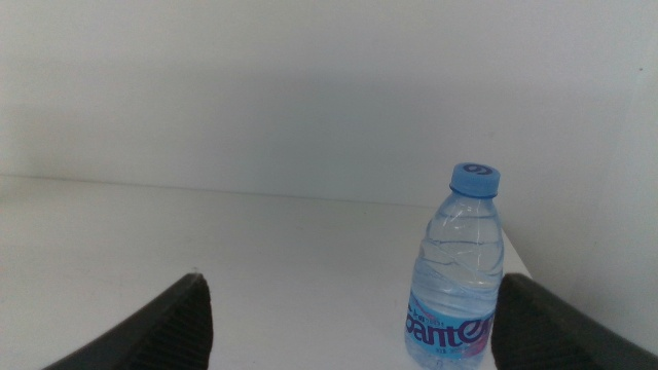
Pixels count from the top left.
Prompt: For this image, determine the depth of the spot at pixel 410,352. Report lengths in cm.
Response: 37.5

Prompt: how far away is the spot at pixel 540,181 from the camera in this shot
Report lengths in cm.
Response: 63.2

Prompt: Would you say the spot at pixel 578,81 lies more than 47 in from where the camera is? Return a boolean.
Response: false

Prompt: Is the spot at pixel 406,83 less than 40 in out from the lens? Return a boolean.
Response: true

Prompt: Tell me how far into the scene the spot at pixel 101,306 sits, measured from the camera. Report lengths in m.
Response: 0.409

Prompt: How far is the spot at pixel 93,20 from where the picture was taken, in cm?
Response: 57.7

